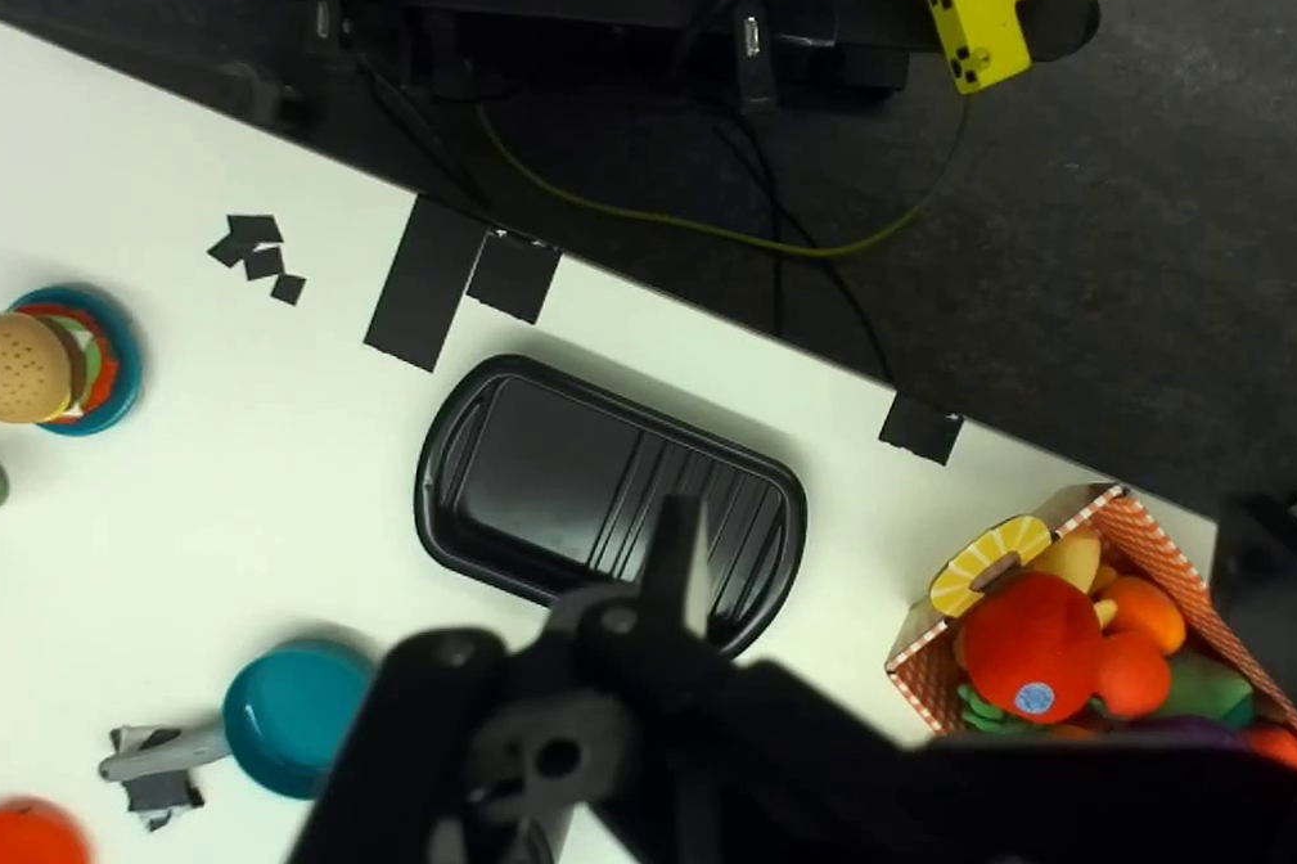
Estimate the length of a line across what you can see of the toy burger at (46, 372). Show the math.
Real span ~ 9.5 cm
Endpoints: (36, 423), (65, 286)
Span in pixels = sqrt((65 - 36)**2 + (423 - 286)**2) = 140 px
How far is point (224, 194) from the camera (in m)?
0.613
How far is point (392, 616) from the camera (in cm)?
66.4
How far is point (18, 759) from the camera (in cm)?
68.8
